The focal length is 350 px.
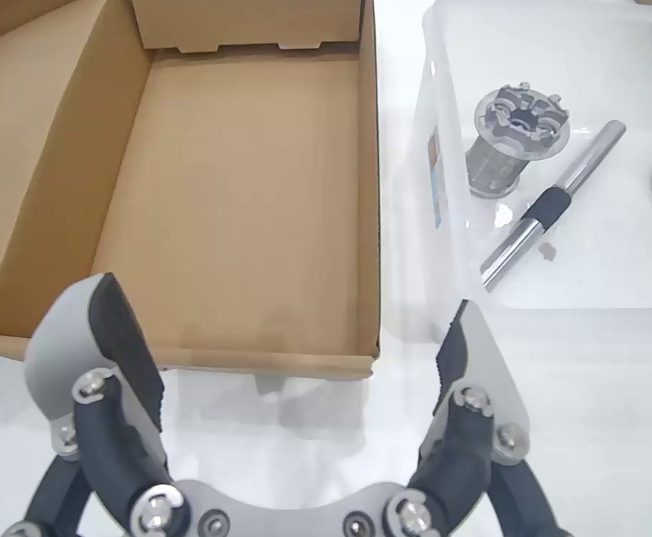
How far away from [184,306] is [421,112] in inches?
8.53

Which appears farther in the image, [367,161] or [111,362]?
[367,161]

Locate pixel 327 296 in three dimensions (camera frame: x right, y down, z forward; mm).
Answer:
(1, 20, 246)

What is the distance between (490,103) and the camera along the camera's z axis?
0.243 metres

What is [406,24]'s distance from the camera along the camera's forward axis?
34.7 cm

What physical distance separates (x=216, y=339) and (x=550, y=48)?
0.302 meters

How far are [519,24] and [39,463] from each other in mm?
429

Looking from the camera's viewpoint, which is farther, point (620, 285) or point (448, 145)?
point (620, 285)

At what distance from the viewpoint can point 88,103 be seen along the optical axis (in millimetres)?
245

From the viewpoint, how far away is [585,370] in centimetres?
23.3

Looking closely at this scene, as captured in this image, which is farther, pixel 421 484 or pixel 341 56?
pixel 341 56

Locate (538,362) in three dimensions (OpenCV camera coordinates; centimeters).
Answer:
(13.3, 5.9, 23.4)

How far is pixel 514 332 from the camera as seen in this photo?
0.790 ft

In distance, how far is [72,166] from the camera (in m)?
0.230

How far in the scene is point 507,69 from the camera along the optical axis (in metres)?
0.267

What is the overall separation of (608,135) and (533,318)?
0.530ft

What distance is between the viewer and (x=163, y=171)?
0.280m
